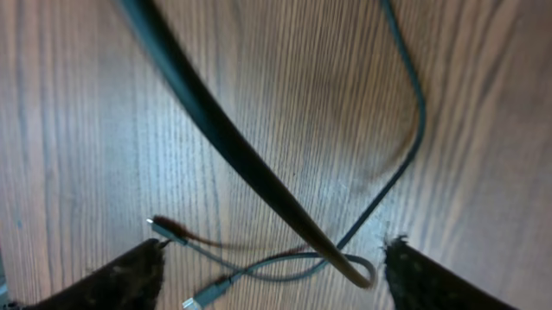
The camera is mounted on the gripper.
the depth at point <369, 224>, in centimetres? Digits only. 20.5
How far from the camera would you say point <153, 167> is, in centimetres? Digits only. 24.0
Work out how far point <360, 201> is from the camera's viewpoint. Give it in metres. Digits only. 0.204
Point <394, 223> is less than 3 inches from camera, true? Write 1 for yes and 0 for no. 0
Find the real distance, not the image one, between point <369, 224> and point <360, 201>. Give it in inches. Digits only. 0.8
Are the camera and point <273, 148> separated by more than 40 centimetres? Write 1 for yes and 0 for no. 0
